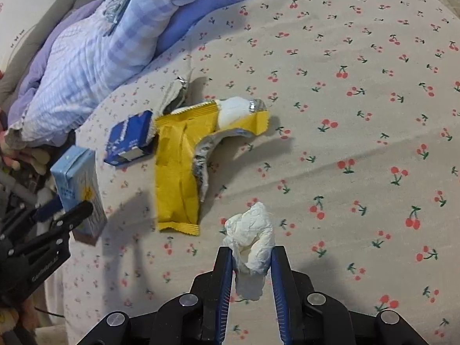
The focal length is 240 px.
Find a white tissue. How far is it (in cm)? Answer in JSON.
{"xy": [249, 238], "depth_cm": 12.3}
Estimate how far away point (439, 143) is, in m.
0.155
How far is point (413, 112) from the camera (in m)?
0.171
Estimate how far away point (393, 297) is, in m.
0.142
